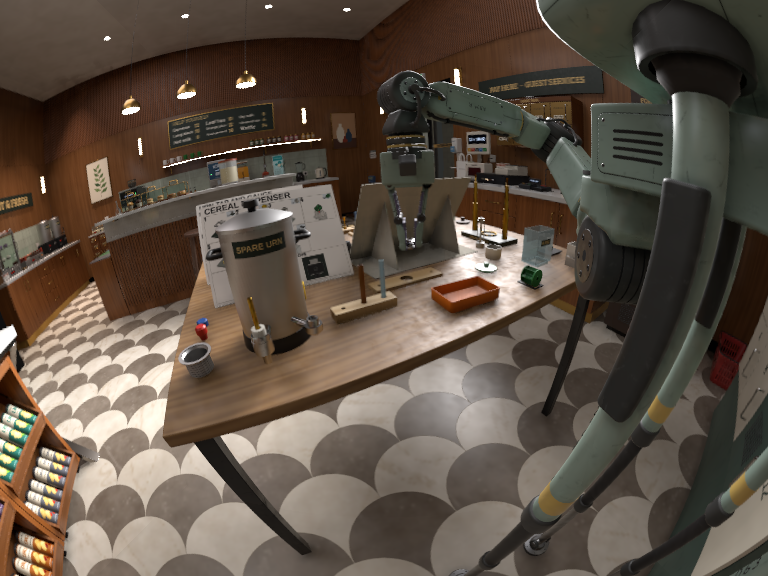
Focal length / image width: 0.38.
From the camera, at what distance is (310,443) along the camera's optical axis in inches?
46.60

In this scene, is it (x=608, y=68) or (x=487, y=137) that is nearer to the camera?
(x=608, y=68)

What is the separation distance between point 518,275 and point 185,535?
1.572 meters

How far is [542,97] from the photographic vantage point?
76.14 inches

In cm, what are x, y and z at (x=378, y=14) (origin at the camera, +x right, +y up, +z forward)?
(-9.6, 475.6, 349.6)

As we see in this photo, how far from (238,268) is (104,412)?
76.36 inches

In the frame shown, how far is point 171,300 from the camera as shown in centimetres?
263.9

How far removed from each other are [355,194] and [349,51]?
126.30 inches

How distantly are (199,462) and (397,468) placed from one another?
36.77 inches

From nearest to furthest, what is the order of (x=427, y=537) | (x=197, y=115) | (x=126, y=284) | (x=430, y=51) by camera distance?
(x=427, y=537) → (x=126, y=284) → (x=430, y=51) → (x=197, y=115)

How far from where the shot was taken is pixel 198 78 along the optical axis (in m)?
3.565

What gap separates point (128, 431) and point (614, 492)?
246.5 centimetres

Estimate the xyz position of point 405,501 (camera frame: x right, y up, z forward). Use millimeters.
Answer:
(82, -816, 907)

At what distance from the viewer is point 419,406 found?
1375 mm

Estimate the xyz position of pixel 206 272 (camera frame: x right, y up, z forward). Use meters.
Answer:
(-0.611, 0.053, 0.876)

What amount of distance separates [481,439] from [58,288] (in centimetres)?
580.7

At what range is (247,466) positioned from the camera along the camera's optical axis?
1.038m

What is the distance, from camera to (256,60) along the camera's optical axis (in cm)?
393.4

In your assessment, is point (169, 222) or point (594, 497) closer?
point (594, 497)

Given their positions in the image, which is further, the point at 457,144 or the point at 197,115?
the point at 197,115

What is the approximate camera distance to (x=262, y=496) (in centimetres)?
53.3

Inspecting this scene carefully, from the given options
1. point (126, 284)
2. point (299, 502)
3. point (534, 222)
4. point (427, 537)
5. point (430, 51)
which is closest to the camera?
point (427, 537)

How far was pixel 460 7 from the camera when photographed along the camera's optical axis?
2377 mm
